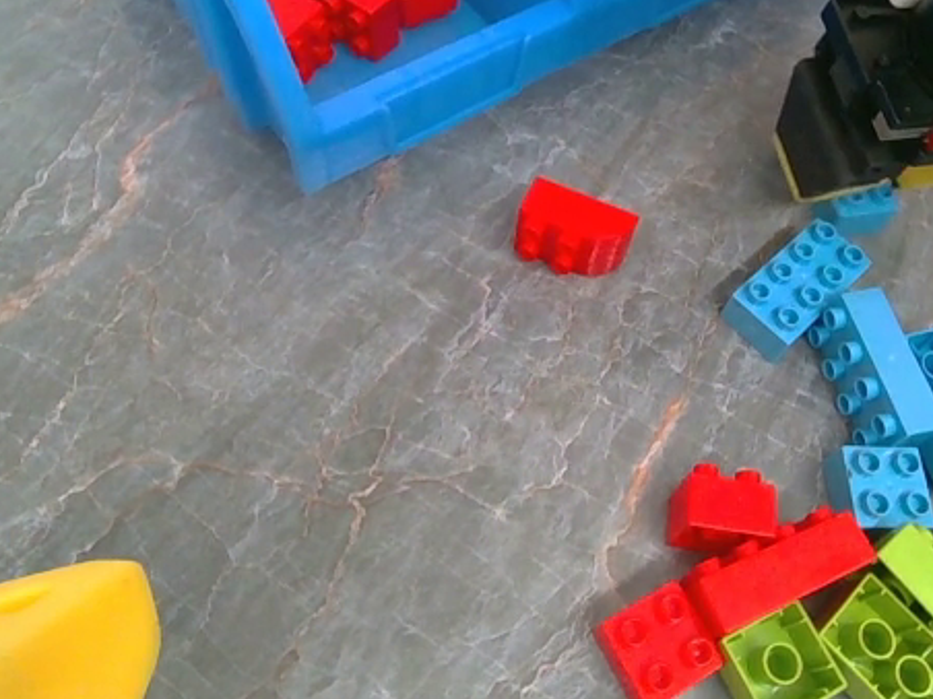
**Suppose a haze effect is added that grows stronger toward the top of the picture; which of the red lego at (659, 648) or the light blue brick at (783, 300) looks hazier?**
the light blue brick

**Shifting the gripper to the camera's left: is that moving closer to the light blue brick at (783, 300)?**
no

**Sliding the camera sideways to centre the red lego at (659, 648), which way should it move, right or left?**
right

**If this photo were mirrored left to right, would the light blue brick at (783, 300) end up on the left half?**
yes

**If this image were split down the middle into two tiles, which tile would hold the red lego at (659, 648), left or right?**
right

